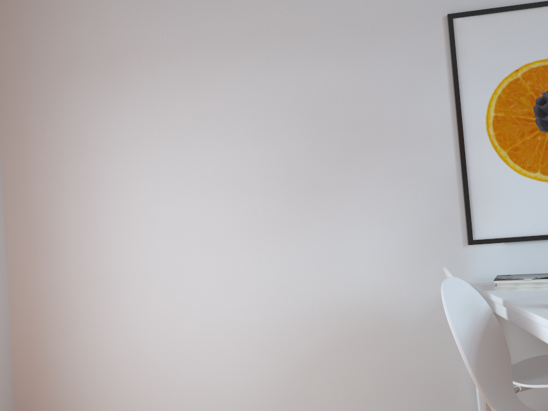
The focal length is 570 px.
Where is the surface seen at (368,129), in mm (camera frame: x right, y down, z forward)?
(437, -355, 2658)

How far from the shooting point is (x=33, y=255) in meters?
2.87

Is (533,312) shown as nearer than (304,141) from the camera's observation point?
Yes

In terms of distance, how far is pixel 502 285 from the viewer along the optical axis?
6.96 feet

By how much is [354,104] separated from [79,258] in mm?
1546

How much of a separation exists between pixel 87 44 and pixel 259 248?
4.46ft

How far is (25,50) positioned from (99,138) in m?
0.62

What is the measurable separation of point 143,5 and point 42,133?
83 centimetres

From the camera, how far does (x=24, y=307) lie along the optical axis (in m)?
2.86

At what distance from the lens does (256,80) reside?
2.74 meters

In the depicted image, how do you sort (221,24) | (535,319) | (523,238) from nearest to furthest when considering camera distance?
1. (535,319)
2. (523,238)
3. (221,24)

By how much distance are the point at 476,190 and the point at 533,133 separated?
349 millimetres

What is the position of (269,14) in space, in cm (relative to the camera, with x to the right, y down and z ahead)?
(-2, -92, 275)

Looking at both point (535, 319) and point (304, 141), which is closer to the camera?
point (535, 319)

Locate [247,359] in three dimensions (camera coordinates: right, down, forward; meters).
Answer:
(-0.13, 0.73, 2.69)

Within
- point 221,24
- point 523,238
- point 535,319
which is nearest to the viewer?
point 535,319

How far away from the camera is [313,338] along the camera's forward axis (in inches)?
104

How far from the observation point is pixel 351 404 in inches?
103

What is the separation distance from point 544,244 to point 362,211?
0.80m

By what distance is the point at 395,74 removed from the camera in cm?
265

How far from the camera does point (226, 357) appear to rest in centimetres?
270

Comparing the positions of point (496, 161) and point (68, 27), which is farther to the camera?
point (68, 27)

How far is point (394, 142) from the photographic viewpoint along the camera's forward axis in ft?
8.65
